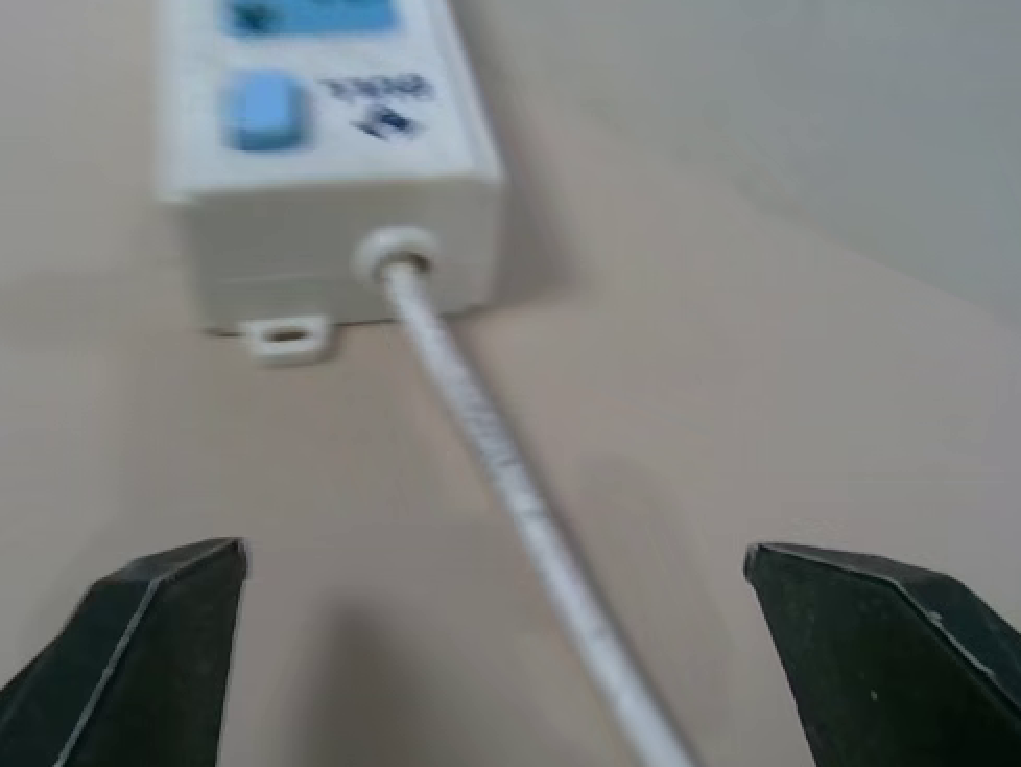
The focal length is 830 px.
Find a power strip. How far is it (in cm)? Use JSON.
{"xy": [328, 149], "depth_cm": 13.9}
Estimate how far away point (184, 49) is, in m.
0.151
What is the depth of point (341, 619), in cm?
13.5
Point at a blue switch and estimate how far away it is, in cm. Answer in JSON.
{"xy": [268, 103], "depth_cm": 13.8}
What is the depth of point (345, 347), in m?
0.161
